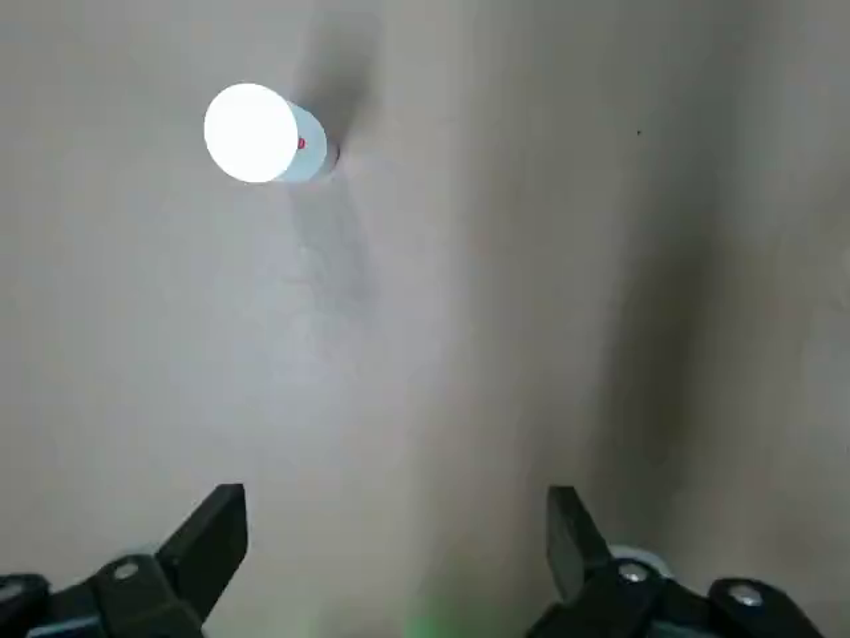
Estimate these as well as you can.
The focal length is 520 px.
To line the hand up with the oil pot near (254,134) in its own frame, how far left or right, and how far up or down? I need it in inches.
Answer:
left by 4.1, then up by 5.9
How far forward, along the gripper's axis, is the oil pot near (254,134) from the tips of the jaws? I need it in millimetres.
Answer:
185
